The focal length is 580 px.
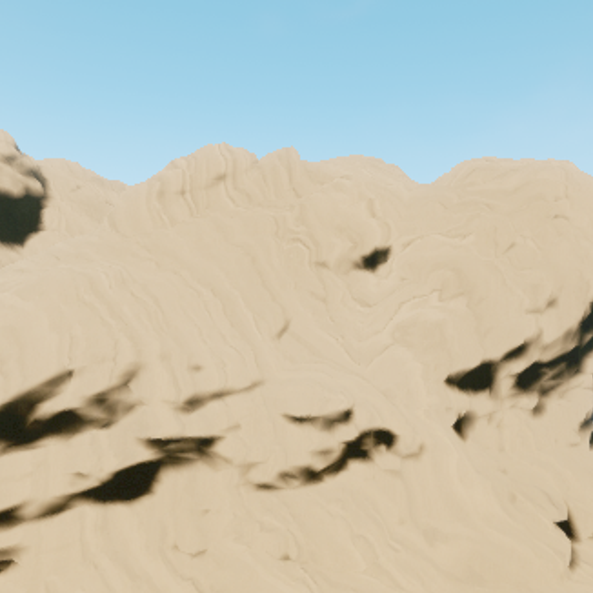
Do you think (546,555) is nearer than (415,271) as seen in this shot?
Yes

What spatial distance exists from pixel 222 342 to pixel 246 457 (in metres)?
6.19

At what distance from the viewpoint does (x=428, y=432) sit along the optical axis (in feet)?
95.5

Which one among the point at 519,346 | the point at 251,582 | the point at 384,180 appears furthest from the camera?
the point at 384,180

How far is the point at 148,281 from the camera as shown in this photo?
3293cm

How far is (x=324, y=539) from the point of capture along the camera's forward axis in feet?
89.5

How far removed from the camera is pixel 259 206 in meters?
41.1

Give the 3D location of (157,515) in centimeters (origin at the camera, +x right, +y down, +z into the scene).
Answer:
(-674, 1051, 2842)

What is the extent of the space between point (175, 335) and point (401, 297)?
1263cm

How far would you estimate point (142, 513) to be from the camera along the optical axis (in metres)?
28.4

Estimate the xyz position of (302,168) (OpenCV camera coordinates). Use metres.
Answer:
(0.44, -9.59, 42.88)

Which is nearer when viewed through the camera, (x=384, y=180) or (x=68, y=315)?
(x=68, y=315)

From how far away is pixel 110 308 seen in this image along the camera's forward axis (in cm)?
2991

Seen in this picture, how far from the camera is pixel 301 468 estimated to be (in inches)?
1148

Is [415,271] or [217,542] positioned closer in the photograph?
[217,542]

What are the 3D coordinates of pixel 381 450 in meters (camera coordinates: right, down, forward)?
(4.11, 7.48, 29.12)

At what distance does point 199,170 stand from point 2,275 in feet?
49.6

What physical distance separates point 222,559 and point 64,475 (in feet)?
28.1

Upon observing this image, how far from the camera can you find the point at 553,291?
31.3 metres

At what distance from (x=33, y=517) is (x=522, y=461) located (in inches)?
952

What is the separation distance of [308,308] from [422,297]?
6.93 meters

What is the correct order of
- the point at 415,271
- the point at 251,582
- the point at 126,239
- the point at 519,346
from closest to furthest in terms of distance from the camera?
1. the point at 251,582
2. the point at 519,346
3. the point at 415,271
4. the point at 126,239

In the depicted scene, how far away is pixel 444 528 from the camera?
90.7ft
